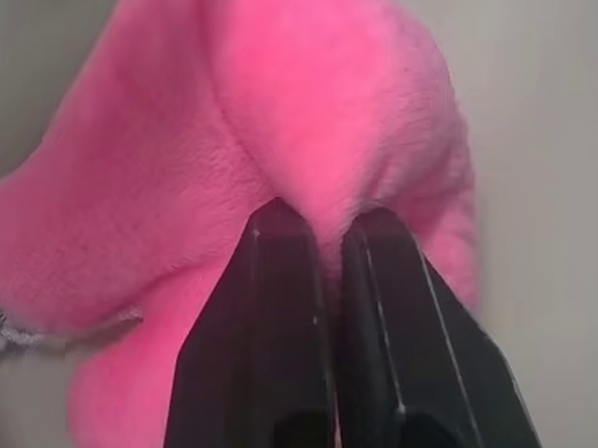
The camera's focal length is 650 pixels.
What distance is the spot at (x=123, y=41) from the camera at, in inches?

I'd say 5 in.

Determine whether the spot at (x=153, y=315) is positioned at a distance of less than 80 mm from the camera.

no

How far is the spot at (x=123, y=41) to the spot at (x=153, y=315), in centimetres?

It comes to 5 cm.

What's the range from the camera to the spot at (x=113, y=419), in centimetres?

It's roughly 12 cm from the lens.

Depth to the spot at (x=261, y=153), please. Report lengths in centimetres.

10 cm, roughly.

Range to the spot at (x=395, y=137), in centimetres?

9 cm, roughly.

